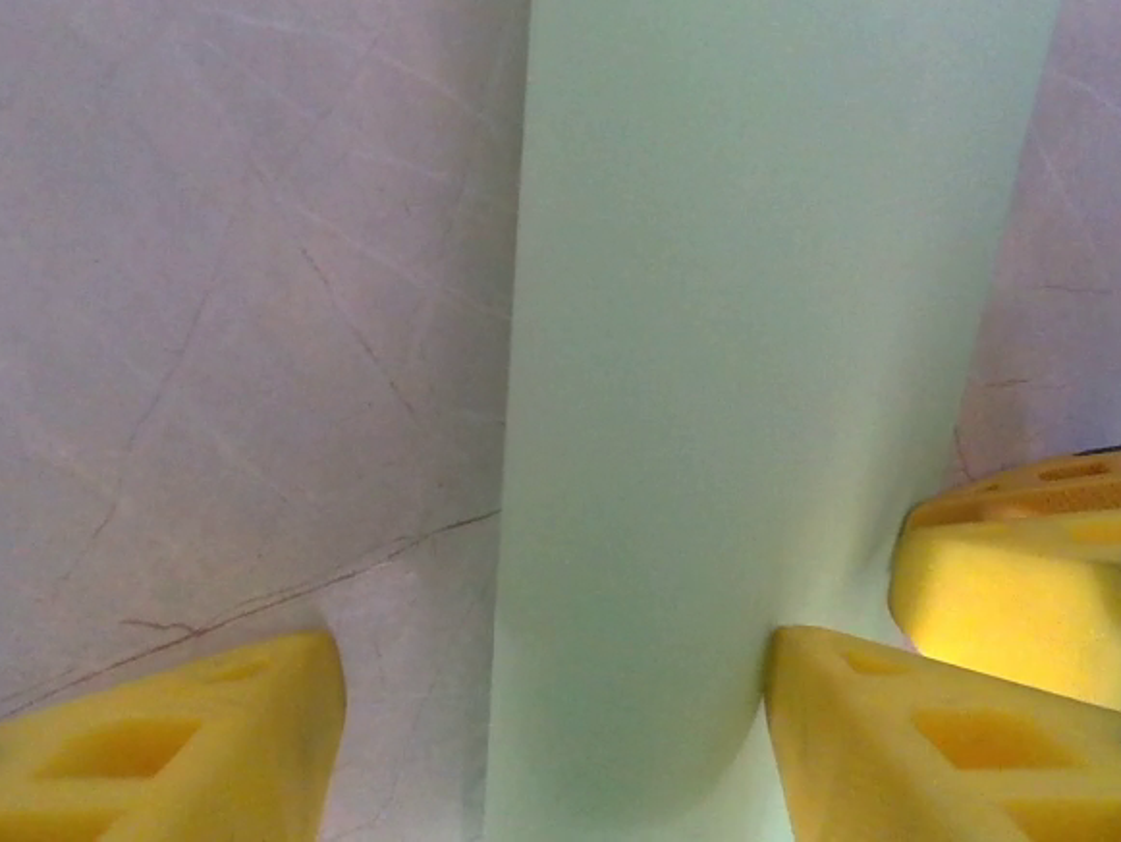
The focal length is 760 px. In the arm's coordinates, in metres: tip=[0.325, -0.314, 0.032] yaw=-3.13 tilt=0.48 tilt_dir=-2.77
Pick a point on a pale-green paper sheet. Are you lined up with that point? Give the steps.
Pale-green paper sheet: pixel (780, 103)
Spot straight below the gripper: (520, 628)
Gap right in the picture ≈ 0.034 m
Gap up in the picture ≈ 0.067 m
Picture right, in the arm's axes = (cos(yaw), sin(yaw)) = (cos(-3.13), sin(-3.13)) = (-1.000, -0.012)
Picture up, in the arm's axes = (-sin(yaw), cos(yaw)) = (0.012, -1.000)
Move = gap right × picture right + gap up × picture up = 0.034 × (-1.000, -0.012) + 0.067 × (0.012, -1.000) = (-0.033, -0.067) m
New position = tip + move = (0.325, -0.314) + (-0.033, -0.067) = (0.292, -0.381) m
Length of the move = √((-0.033)² + (-0.067)²) = 0.075 m
Lined up (within 0.02 m)? 0.075 ≥ 0.02, so no
